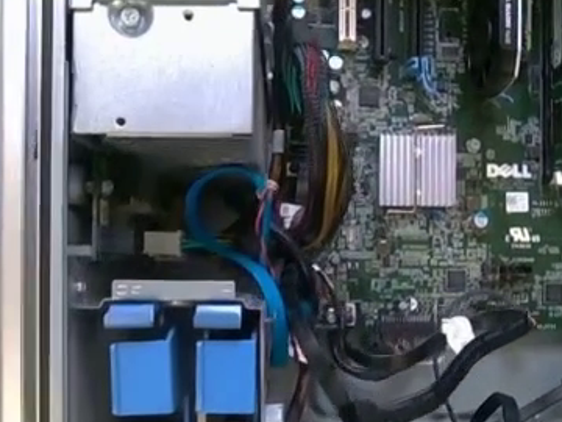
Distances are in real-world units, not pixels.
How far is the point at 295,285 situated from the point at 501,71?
142mm

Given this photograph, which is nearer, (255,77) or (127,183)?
(255,77)

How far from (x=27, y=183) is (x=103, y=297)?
17.2 centimetres

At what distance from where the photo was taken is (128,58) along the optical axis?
216 millimetres

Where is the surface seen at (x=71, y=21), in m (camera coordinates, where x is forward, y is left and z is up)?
(0.217, 0.072, 0.065)

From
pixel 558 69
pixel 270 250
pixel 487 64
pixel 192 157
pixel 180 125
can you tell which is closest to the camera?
pixel 180 125

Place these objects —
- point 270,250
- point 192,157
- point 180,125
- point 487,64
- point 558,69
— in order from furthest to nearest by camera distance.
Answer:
point 558,69
point 487,64
point 270,250
point 192,157
point 180,125

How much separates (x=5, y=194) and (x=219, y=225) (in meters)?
0.161

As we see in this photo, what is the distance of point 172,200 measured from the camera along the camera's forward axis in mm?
298

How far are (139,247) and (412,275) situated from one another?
0.172 m

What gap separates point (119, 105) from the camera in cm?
21.5

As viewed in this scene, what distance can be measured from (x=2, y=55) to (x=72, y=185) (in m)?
0.201

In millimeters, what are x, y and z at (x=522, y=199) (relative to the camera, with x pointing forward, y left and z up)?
(356, -139, 7)

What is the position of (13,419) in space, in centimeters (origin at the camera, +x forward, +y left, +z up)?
(36.7, 16.3, -12.7)

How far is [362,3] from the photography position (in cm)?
36.1

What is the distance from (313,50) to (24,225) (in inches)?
8.22

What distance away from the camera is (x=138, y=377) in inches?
8.51

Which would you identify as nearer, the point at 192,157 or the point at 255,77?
the point at 255,77

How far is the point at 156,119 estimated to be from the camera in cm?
21.4

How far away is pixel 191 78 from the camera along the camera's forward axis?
215 millimetres

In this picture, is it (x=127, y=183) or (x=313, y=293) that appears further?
(x=313, y=293)

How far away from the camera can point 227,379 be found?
0.216 meters

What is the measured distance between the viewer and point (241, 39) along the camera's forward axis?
21.6 cm
